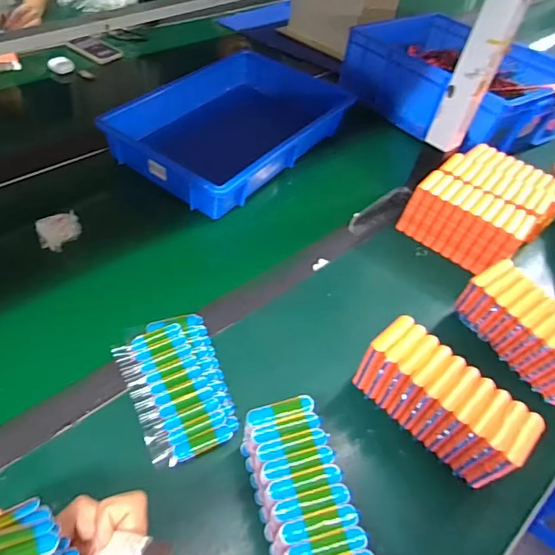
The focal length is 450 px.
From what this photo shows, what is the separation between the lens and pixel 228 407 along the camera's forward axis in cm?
50.1

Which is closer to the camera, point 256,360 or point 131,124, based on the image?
point 256,360

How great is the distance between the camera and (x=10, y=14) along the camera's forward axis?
3.200 feet

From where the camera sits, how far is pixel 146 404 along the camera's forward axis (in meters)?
0.48

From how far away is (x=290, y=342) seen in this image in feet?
2.30

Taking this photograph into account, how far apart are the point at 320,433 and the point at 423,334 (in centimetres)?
16.4

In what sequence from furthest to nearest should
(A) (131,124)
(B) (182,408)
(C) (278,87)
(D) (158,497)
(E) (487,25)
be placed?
1. (C) (278,87)
2. (A) (131,124)
3. (E) (487,25)
4. (B) (182,408)
5. (D) (158,497)

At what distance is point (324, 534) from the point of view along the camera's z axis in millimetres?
385

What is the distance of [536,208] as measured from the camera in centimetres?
71.2

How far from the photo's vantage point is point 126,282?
0.78 m

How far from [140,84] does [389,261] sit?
1.02 meters

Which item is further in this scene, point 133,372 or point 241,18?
point 241,18

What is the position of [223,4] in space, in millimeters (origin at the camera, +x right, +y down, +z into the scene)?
(-167, -813, 1241)

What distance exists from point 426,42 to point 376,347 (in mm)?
990

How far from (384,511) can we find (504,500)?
0.426 ft

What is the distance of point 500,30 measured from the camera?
611 millimetres

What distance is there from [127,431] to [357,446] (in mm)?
248

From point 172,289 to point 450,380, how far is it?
1.683ft

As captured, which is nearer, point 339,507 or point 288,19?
point 339,507

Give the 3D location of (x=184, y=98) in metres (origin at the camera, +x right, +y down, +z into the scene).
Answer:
(-0.200, -0.375, 0.878)

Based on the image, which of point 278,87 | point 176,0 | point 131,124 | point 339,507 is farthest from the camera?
point 176,0

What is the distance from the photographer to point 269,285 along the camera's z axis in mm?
661

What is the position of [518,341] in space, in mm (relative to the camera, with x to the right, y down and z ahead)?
(278, 71, 590)
